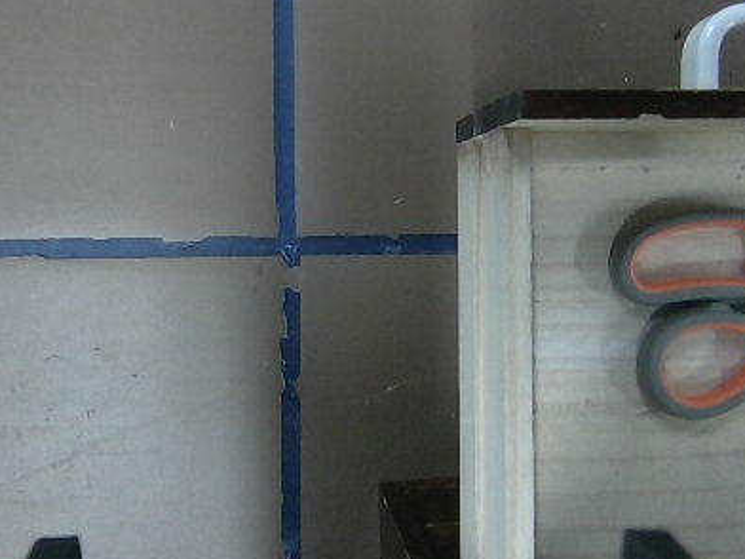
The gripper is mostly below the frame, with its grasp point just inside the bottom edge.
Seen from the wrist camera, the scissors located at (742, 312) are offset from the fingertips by 0.159 meters to the right.
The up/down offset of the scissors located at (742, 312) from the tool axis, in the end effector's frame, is 0.012 meters up.
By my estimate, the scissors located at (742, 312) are 0.328 meters from the camera.
